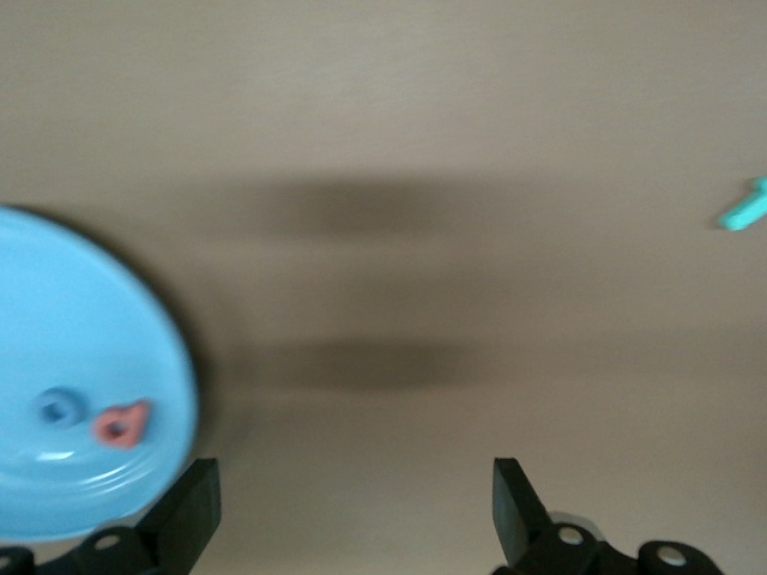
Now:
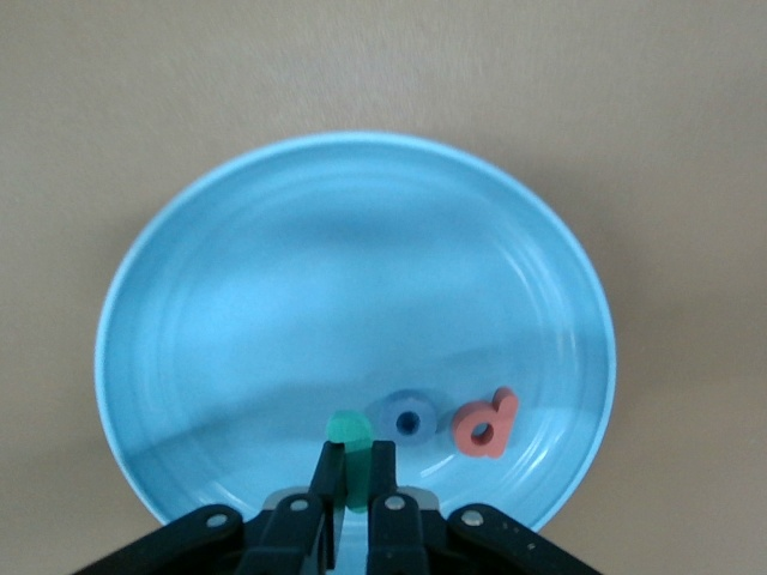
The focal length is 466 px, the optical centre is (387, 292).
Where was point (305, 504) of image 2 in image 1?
on the gripper
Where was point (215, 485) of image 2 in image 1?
out of view
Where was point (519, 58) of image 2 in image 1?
[154, 165]
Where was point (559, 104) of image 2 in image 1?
[185, 203]
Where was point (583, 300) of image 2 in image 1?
[176, 348]
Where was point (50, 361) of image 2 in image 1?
out of view
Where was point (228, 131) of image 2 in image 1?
out of view
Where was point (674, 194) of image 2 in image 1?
[276, 282]
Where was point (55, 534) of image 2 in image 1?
out of view
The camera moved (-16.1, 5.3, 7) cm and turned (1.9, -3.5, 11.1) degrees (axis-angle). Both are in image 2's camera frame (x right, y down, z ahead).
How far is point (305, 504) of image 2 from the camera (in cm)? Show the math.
In image 1: it moves with the camera, so can't triangulate
Estimated depth ~ 11.7 cm
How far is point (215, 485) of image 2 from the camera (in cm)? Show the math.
In image 1: out of view, so can't triangulate
Estimated depth ~ 19.9 cm
